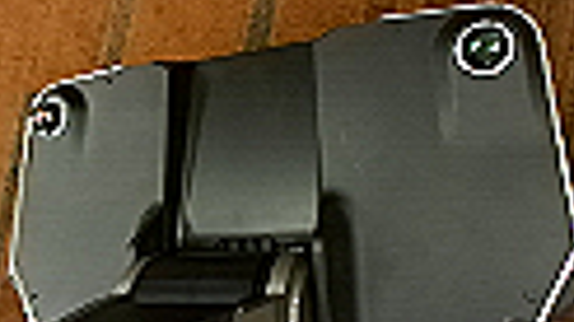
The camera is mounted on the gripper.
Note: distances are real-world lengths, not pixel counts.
The direct distance between point (413, 310) and point (105, 25) works out to 85.4 cm.
The estimated depth of point (105, 25) from the camera is 92.9 cm.
Point (161, 282) has a depth from the camera of 39.6 cm.
